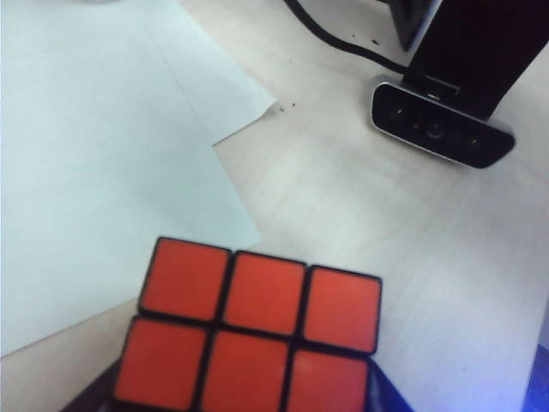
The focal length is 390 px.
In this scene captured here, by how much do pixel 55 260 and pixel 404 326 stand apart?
14.3cm

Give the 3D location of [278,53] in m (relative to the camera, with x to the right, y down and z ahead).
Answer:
(-0.002, -0.087, 0.222)

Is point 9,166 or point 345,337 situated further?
point 9,166

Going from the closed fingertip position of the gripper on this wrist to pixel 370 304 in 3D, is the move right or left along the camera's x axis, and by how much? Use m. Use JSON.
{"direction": "right", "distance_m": 0.031}

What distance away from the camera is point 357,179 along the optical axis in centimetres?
19.7

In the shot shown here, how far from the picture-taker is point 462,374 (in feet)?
0.55

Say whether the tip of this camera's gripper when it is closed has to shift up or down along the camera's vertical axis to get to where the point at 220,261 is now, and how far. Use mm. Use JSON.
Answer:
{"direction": "up", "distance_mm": 25}

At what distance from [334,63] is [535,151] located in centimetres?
13.5

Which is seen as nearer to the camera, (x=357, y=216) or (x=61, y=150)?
(x=61, y=150)

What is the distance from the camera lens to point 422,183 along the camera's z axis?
0.21 metres

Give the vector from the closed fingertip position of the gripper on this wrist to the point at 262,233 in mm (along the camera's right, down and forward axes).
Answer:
(0, -26, 77)

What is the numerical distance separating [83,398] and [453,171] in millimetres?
201

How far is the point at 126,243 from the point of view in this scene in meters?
0.15

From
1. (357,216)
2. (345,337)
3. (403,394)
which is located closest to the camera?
(345,337)

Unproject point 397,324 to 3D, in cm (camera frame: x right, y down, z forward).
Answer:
(5.0, 5.1, 16.9)

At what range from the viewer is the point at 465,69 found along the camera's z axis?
7.52 inches

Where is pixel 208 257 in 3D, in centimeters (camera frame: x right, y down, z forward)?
(-1.8, 1.3, 9.6)

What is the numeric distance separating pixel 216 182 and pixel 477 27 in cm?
13.7

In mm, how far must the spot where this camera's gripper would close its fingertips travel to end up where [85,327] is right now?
75

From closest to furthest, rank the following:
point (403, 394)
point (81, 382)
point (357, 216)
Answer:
point (81, 382) < point (403, 394) < point (357, 216)

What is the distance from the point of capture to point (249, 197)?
7.00 inches

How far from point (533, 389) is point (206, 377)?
0.524 ft

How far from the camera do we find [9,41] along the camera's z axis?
182 mm

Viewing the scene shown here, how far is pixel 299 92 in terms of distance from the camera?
21.3 centimetres

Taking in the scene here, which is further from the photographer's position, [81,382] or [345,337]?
[81,382]

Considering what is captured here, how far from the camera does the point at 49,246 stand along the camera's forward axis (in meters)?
0.15
